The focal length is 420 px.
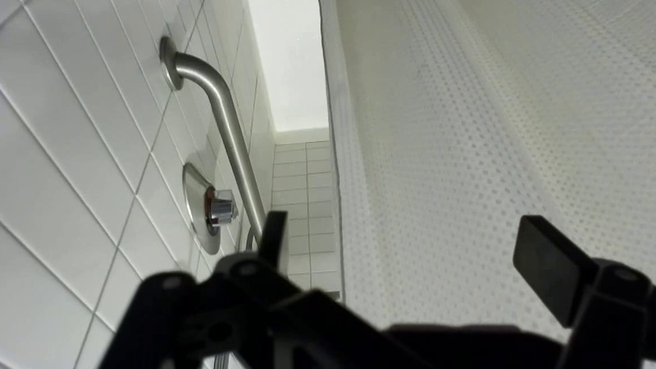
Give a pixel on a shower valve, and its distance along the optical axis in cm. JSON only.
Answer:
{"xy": [220, 208], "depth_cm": 74.3}

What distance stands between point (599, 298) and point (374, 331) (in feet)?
0.179

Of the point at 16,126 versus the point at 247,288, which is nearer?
the point at 247,288

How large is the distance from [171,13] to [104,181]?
0.373 m

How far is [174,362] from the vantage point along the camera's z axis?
85mm

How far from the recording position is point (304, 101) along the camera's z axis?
1.781 meters

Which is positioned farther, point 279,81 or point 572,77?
point 279,81

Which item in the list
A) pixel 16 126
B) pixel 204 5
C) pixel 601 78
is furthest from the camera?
pixel 204 5

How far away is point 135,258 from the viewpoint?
49.4 centimetres

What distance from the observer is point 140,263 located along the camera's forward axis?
1.648ft

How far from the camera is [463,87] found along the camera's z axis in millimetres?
404

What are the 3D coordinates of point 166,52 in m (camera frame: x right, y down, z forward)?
(-0.245, -0.201, 0.634)

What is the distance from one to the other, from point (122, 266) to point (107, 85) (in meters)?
0.201

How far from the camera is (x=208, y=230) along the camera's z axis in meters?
0.745

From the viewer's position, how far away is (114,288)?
442 mm

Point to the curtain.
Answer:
[445,177]

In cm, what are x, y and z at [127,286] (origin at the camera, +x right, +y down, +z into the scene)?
(-22.4, 11.4, 46.7)

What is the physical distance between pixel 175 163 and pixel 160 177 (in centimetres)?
6.4

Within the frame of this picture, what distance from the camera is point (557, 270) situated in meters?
0.133
